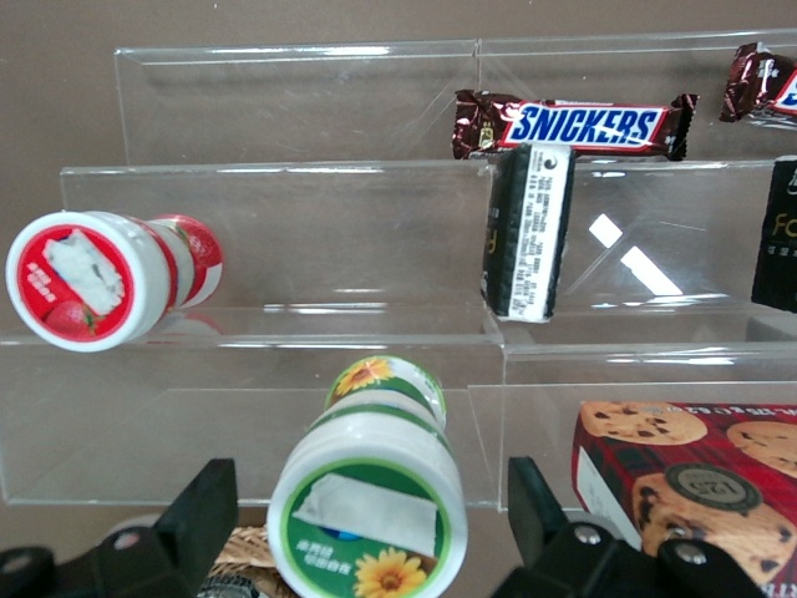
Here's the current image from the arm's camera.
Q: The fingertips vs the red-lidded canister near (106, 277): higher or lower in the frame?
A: lower
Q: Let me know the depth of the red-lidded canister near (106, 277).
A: 18.1 cm
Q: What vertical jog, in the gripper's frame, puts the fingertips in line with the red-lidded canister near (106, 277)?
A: 5.8 cm up
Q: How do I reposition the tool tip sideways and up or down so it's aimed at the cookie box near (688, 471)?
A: 10.0 cm to the right, 0.1 cm down
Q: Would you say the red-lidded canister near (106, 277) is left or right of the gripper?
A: left
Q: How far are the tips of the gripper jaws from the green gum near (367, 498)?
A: 2.9 cm
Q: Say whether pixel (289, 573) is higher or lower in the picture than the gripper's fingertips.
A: lower
